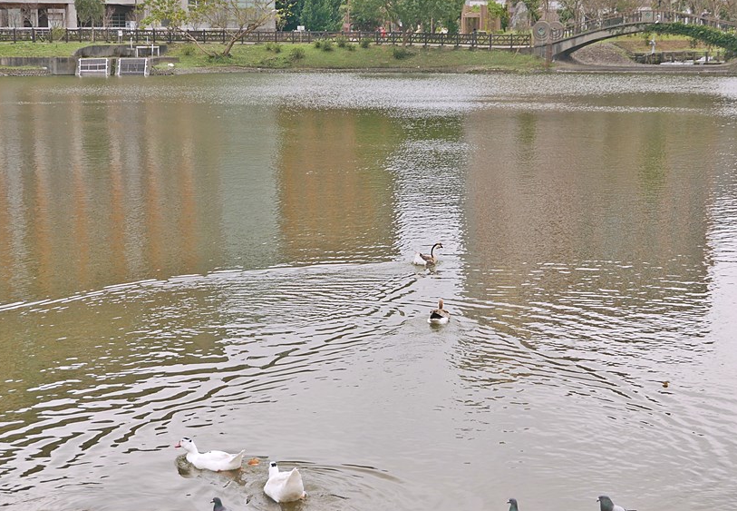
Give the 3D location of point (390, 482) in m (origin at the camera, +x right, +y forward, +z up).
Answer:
(0.23, 10.62, -2.35)

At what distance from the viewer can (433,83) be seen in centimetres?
7191

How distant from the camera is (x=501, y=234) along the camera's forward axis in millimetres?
21122

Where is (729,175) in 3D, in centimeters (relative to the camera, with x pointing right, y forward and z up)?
(999, 2848, 221)

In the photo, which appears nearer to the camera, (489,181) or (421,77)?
(489,181)

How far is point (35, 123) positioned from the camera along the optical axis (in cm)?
4134

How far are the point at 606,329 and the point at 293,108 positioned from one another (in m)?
35.4

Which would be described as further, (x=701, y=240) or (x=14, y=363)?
(x=701, y=240)

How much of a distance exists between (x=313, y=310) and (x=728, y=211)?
11944mm

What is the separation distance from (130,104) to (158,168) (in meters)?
22.2

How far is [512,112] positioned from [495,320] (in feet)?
109

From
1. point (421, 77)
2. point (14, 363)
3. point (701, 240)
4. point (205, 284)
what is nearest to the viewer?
point (14, 363)

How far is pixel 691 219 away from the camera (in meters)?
22.7

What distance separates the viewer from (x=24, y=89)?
2412 inches

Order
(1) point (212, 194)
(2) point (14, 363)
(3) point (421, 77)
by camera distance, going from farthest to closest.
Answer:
(3) point (421, 77)
(1) point (212, 194)
(2) point (14, 363)

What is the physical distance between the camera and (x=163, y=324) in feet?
50.4

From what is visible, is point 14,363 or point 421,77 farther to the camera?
point 421,77

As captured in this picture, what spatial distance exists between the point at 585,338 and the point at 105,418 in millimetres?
6794

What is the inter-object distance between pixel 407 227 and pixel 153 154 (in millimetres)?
13618

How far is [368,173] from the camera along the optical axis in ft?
95.6

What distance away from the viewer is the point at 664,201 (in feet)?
80.9

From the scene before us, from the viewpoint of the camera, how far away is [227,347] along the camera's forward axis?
14443mm

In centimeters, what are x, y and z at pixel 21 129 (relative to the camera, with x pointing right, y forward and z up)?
(-1323, 3940, 480)
